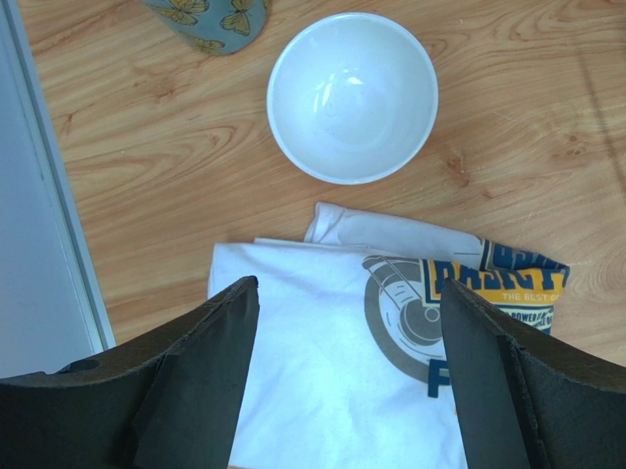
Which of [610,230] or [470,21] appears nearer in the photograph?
[610,230]

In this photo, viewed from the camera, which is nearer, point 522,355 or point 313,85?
point 522,355

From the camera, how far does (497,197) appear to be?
1.056 ft

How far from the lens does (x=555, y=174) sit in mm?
313

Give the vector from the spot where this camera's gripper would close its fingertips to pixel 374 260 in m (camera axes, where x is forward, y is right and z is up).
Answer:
(0.160, 0.033, 0.001)

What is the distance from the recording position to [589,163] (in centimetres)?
30.8

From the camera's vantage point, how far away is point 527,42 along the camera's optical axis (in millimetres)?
317

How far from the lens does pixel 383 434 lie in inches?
12.09

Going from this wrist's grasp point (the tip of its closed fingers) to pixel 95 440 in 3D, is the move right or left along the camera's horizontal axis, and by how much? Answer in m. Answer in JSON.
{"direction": "left", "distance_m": 0.042}

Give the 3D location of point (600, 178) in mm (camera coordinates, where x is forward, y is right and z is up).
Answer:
(306, 222, 44)

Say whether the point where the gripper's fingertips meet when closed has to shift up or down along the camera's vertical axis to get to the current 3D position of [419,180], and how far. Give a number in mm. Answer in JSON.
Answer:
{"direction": "up", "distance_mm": 64}

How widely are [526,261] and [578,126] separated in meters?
0.11

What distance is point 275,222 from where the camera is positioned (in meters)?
0.36

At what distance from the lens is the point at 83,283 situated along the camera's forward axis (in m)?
0.43

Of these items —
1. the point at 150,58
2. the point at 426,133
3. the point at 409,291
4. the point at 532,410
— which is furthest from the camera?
the point at 150,58

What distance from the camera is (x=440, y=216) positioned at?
1.084 feet

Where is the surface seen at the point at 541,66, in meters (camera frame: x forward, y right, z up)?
(0.315, 0.179, 0.132)

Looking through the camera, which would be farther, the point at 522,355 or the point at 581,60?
the point at 581,60

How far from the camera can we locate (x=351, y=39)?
0.30 meters

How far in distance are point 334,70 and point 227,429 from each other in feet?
0.90

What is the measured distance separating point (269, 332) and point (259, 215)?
0.10m

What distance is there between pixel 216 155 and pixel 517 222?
9.92 inches

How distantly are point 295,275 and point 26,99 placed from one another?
343 millimetres

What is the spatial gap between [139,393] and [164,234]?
0.32 metres

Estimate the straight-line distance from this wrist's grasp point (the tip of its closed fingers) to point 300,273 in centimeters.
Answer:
17.8

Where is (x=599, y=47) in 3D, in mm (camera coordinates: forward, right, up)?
(306, 221, 145)

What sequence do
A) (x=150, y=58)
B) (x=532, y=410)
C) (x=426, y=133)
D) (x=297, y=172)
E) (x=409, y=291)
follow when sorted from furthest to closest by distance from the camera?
(x=150, y=58) → (x=297, y=172) → (x=409, y=291) → (x=426, y=133) → (x=532, y=410)
